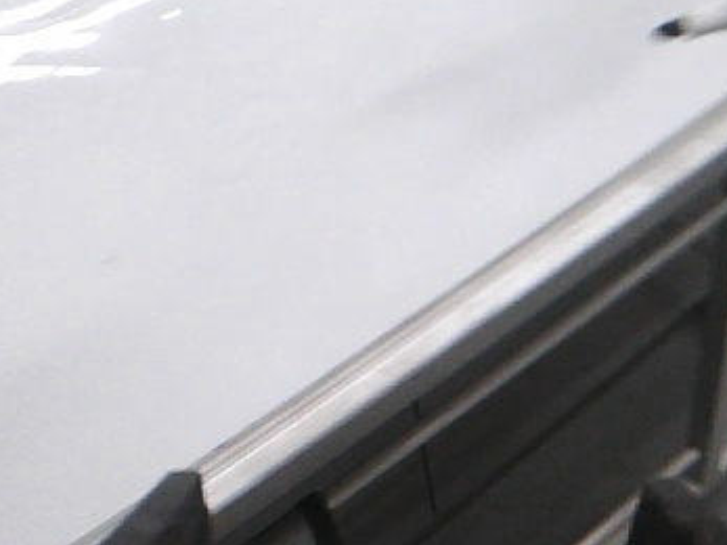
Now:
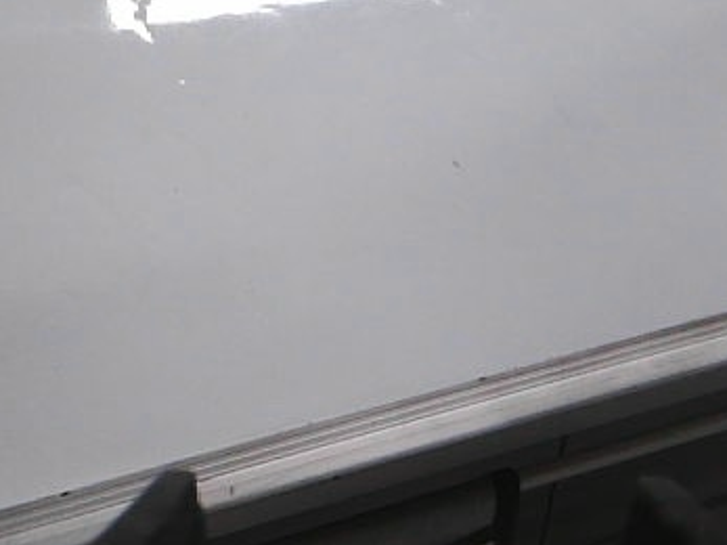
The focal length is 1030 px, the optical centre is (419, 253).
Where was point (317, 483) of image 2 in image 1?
out of view
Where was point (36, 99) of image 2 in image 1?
out of view
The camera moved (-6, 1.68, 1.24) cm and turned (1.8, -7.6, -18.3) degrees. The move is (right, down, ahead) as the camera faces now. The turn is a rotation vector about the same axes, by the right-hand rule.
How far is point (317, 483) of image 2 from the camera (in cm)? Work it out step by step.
In image 1: out of view, so can't triangulate
Estimated depth ≈ 33.2 cm
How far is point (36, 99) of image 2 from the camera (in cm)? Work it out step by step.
In image 1: out of view, so can't triangulate
Estimated depth ≈ 28.8 cm
